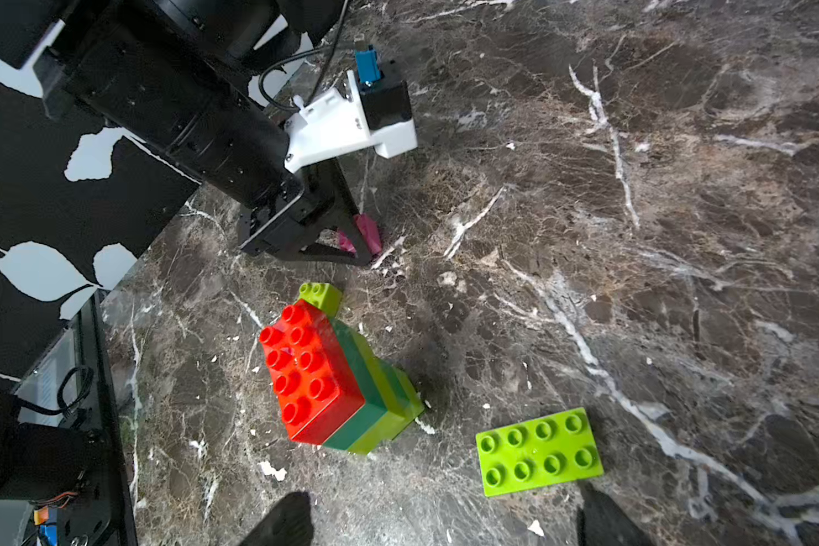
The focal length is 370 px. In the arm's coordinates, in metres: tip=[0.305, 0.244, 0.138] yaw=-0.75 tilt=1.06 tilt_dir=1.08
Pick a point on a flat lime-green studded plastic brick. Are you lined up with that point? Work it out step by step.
Flat lime-green studded plastic brick: at (540, 450)
Going straight down, the gripper lands at: (546, 520)
Gap right in the image ~ 0.003 m
Gap up in the image ~ 0.030 m
Image right, in the arm's axes = (cos(yaw), sin(yaw)) = (cos(-0.75), sin(-0.75)) = (0.732, -0.682)
Image up, in the arm's axes = (-sin(yaw), cos(yaw)) = (0.682, 0.732)
Move = gap right * image right + gap up * image up = 0.003 * (0.732, -0.682) + 0.030 * (0.682, 0.732) = (0.023, 0.020) m
New position = tip + move = (0.305, 0.244) + (0.023, 0.020) = (0.328, 0.264) m
Distance to move = sqrt(0.023**2 + 0.020**2) = 0.030 m
Lined up (within 0.02 m)? 0.030 >= 0.02, so no
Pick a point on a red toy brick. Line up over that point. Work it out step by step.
Red toy brick: at (339, 389)
Going straight down, the gripper lands at: (546, 520)
Gap right in the image ~ -0.068 m
Gap up in the image ~ 0.046 m
Image right, in the arm's axes = (cos(yaw), sin(yaw)) = (cos(-0.75), sin(-0.75)) = (0.732, -0.682)
Image up, in the arm's axes = (-sin(yaw), cos(yaw)) = (0.682, 0.732)
Move = gap right * image right + gap up * image up = -0.068 * (0.732, -0.682) + 0.046 * (0.682, 0.732) = (-0.018, 0.080) m
New position = tip + move = (0.305, 0.244) + (-0.018, 0.080) = (0.287, 0.324) m
Distance to move = sqrt((-0.018)**2 + 0.080**2) = 0.082 m
Already lined up (within 0.02 m)? 0.082 >= 0.02, so no
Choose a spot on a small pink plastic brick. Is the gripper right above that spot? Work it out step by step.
Small pink plastic brick: at (368, 227)
Going straight down, the gripper lands at: (546, 520)
Gap right in the image ~ -0.123 m
Gap up in the image ~ 0.212 m
Image right, in the arm's axes = (cos(yaw), sin(yaw)) = (cos(-0.75), sin(-0.75)) = (0.732, -0.682)
Image up, in the arm's axes = (-sin(yaw), cos(yaw)) = (0.682, 0.732)
Move = gap right * image right + gap up * image up = -0.123 * (0.732, -0.682) + 0.212 * (0.682, 0.732) = (0.055, 0.239) m
New position = tip + move = (0.305, 0.244) + (0.055, 0.239) = (0.360, 0.483) m
Distance to move = sqrt(0.055**2 + 0.239**2) = 0.245 m
Lined up (within 0.02 m)? 0.245 >= 0.02, so no
